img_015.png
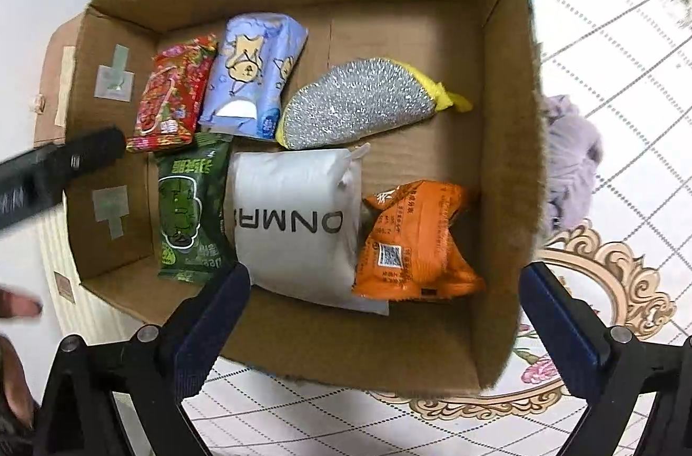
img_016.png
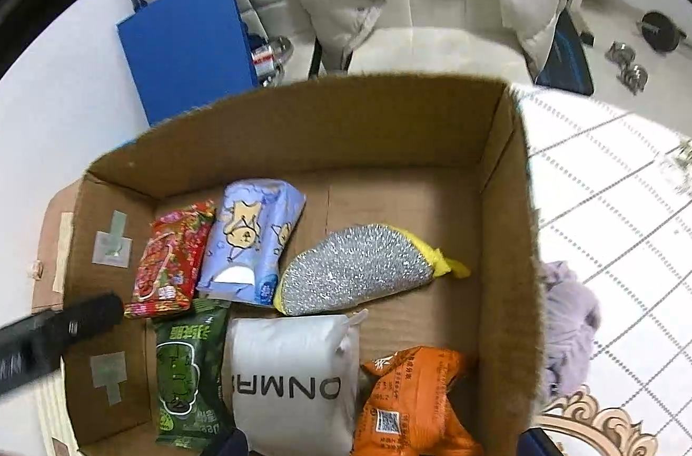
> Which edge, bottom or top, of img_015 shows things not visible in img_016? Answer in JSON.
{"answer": "bottom"}
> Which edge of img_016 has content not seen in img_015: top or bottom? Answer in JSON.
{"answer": "top"}
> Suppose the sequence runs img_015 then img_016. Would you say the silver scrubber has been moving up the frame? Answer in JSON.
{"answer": "no"}
